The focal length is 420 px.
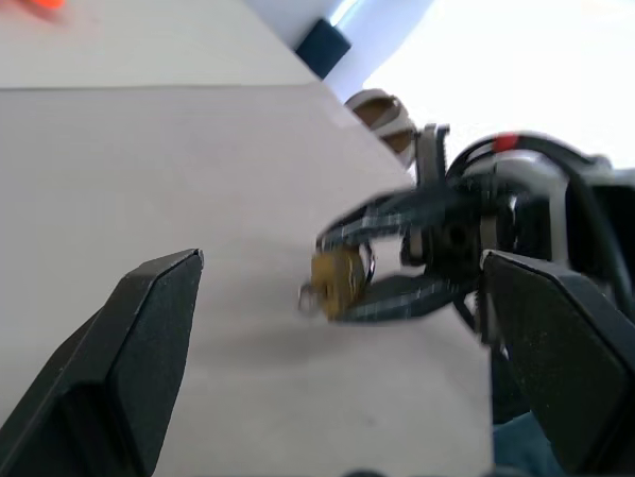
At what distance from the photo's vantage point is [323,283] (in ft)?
0.488

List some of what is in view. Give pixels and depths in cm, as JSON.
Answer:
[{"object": "padlock", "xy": [338, 284], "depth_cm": 14.8}]

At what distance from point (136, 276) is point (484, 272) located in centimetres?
8.3

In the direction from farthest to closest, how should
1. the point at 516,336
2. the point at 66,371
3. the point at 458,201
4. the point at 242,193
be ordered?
the point at 242,193
the point at 458,201
the point at 516,336
the point at 66,371

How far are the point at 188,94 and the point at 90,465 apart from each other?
0.352m

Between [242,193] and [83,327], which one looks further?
[242,193]

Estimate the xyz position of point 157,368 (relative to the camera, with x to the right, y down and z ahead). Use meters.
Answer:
(-0.029, 0.023, 0.073)

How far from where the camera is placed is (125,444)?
0.064 meters

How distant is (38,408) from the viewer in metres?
0.055

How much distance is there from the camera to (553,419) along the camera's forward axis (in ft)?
0.250

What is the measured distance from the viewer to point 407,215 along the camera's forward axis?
0.162 meters

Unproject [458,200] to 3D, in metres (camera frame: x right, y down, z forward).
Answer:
(0.060, -0.016, 0.181)

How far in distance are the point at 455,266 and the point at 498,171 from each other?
0.157ft

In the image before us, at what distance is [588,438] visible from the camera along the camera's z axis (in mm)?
67

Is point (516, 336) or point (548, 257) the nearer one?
point (516, 336)

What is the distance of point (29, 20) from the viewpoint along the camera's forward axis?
27.4 centimetres

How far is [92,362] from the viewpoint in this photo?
0.197 feet

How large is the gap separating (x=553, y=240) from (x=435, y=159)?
6.3 cm
